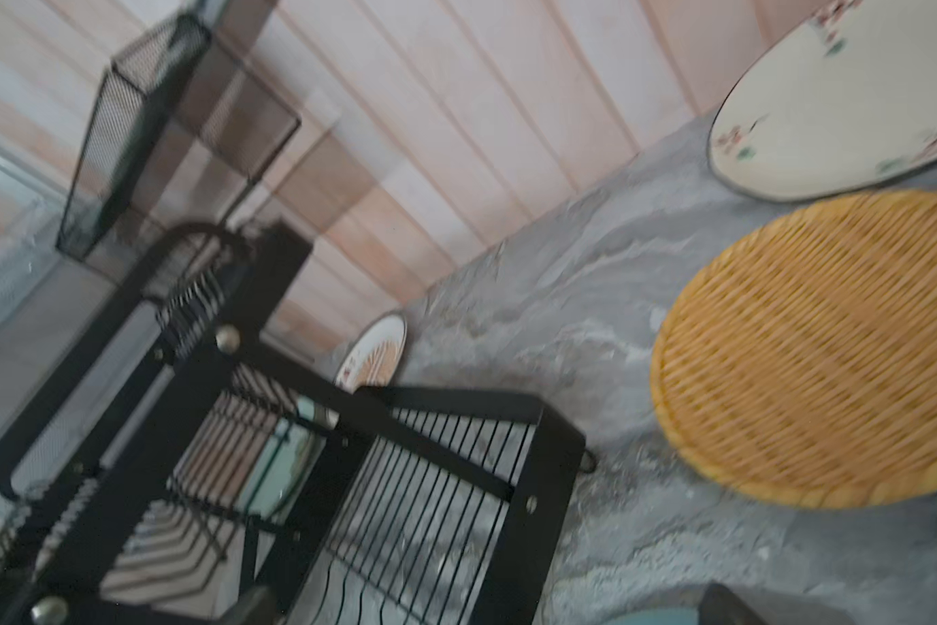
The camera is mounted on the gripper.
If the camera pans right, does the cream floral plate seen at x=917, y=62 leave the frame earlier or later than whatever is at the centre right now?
Later
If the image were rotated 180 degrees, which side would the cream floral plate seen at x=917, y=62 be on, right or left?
Left
